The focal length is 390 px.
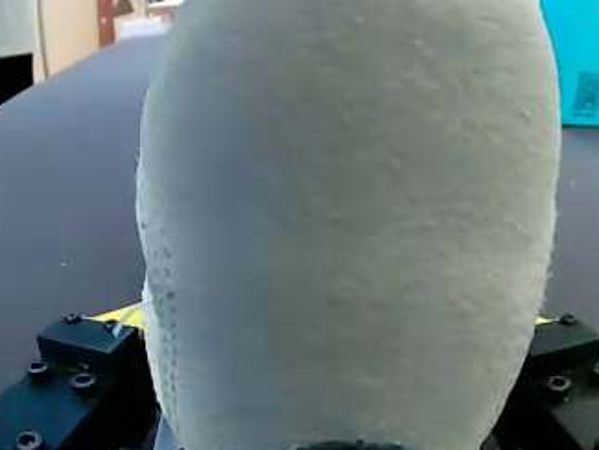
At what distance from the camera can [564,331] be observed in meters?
0.072

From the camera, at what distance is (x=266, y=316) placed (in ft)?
0.161

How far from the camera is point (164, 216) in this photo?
0.052 meters

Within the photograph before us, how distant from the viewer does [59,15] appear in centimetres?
283.9

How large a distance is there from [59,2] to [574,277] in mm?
4184

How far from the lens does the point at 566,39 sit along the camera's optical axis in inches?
11.11

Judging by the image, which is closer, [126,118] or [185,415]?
[185,415]

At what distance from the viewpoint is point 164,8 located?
212.2cm

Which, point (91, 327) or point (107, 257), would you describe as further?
point (107, 257)

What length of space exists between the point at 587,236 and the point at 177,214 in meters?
0.220

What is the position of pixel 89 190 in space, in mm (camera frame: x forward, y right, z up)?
(218, -132, 17)

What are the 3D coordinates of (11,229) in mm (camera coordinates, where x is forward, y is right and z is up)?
(181, -167, -11)

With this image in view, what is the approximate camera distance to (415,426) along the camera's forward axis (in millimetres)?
51

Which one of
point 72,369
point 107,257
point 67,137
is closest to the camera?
point 72,369

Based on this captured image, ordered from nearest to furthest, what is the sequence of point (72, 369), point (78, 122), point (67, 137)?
point (72, 369) < point (67, 137) < point (78, 122)

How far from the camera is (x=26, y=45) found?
86.2cm

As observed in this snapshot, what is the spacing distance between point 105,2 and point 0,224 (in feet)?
15.639

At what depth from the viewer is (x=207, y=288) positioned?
2.00 inches

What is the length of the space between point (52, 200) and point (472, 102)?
0.241 meters

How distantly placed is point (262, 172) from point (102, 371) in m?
0.057

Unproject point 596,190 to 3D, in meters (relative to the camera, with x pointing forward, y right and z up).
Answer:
(0.219, 0.211, 0.015)

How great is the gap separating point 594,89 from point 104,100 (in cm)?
52.5

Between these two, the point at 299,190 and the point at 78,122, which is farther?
the point at 78,122
